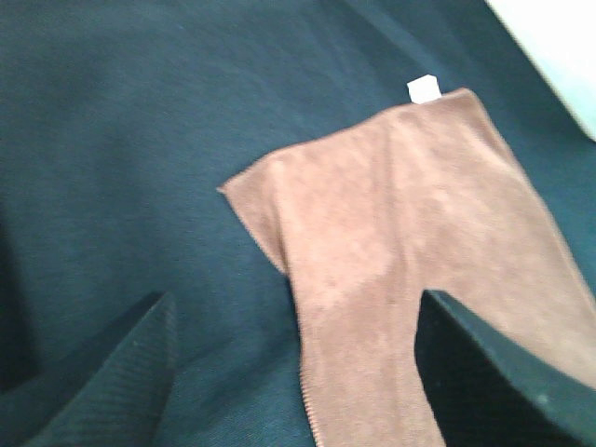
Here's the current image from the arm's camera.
Guess how far the reddish-brown towel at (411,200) is from the lens. Answer in inches.

Maybe 17.6 inches.

how far is the reddish-brown towel off the gripper centerline, left or right? Answer in inches.

Close to 4.6 inches right.

